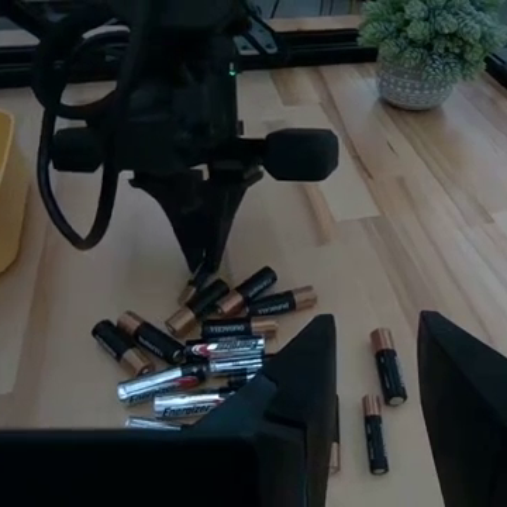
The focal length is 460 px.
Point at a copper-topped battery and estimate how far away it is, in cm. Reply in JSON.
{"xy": [199, 307], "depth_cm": 30.7}
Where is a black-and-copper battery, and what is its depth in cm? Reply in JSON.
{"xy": [378, 455], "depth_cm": 24.6}
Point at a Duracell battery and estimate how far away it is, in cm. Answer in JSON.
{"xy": [114, 340], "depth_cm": 28.4}
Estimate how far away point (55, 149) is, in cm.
28.7
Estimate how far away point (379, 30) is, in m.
0.469
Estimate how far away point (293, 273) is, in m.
0.346
